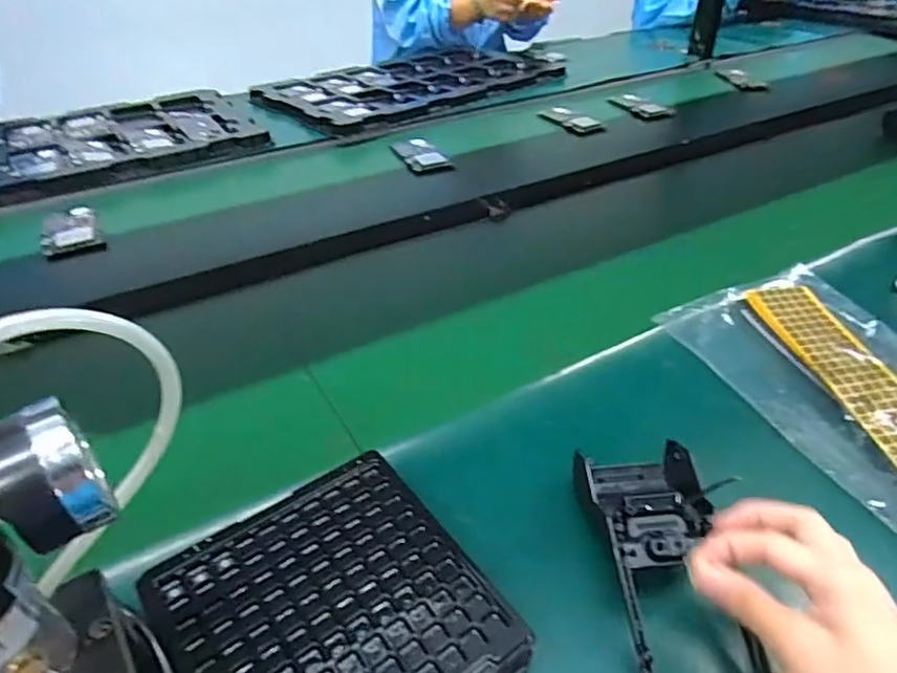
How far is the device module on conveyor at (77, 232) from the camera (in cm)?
77.8
